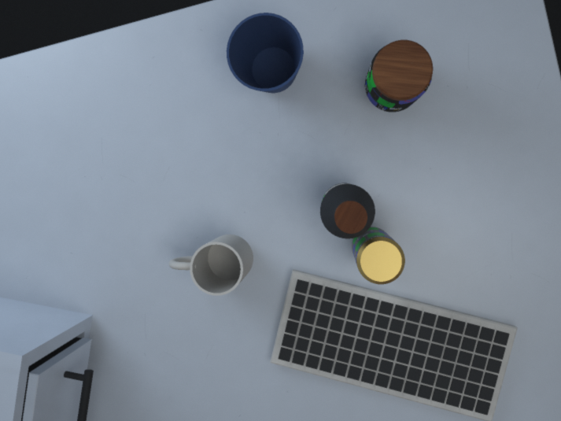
Measured in 3D, the distance from the spot at pixel <436, 389> to the keyboard near <393, 345> is 80mm.
The jar near <398, 75> is at a depth of 616mm.
Comparing the can near <378, 256> and the mug near <218, 264>, the more distant object is the mug.
The keyboard near <393, 345> appears at a camera distance of 722mm.
The spot at pixel <436, 389> has a depth from the camera of 720mm.
